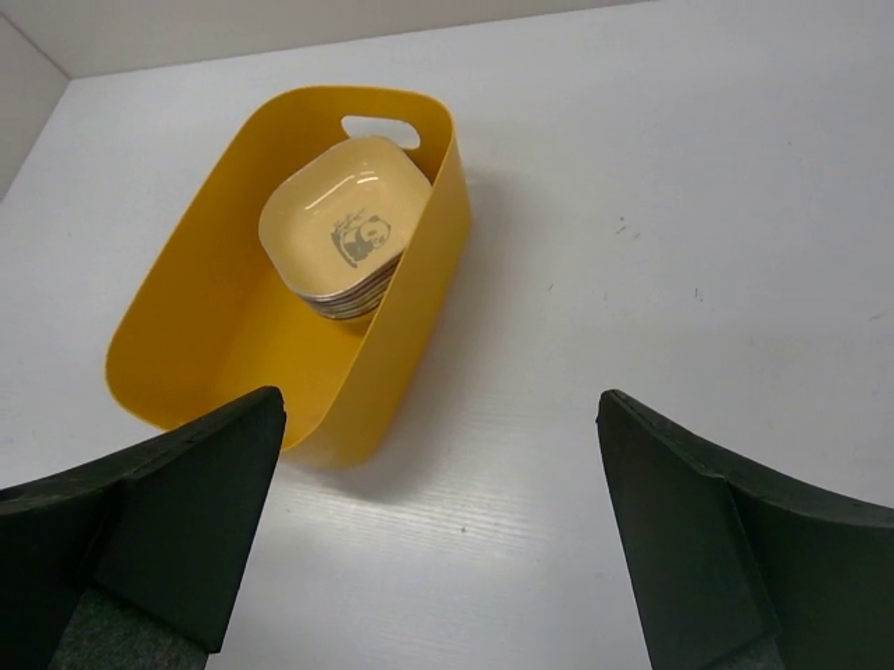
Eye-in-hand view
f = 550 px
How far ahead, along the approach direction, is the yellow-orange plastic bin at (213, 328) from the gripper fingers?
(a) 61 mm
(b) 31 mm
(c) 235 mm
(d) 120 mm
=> c
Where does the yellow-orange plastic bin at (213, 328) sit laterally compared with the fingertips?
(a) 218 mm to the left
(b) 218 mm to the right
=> a
